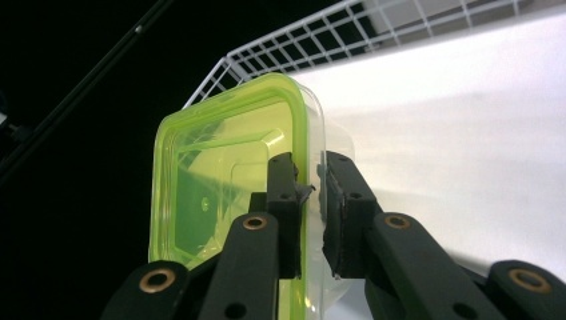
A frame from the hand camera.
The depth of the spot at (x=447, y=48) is 19cm.
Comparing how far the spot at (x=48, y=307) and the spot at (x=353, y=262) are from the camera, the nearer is the spot at (x=353, y=262).
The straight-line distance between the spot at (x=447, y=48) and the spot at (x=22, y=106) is 116cm.
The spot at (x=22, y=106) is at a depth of 90cm.
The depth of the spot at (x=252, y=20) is 127cm.
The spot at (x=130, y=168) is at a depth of 111cm.
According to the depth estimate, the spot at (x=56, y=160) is 96cm from the camera.
